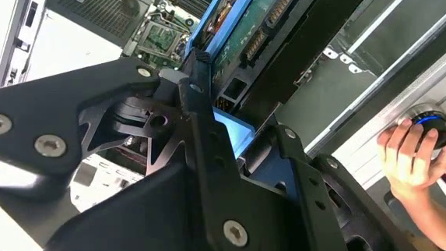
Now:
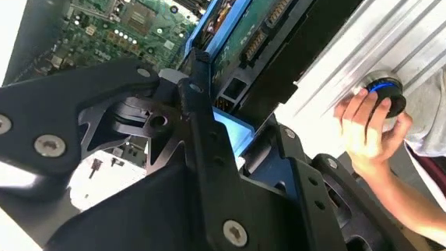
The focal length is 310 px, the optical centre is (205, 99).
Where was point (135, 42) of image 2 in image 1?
hidden
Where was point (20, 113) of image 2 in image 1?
on the gripper
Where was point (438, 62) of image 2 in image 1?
out of view
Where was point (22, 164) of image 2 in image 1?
on the gripper
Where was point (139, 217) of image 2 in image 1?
on the gripper
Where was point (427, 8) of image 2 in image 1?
out of view
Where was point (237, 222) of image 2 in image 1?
on the gripper
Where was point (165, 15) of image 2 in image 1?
hidden
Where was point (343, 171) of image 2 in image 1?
on the gripper
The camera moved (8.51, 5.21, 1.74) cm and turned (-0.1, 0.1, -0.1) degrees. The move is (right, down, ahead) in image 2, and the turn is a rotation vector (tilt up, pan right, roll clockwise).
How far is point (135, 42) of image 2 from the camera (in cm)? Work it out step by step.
Match in image 1: hidden, so can't triangulate
Depth ≈ 46.0 cm
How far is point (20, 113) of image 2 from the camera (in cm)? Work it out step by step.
Match in image 1: it moves with the camera, so can't triangulate
Depth ≈ 7.1 cm
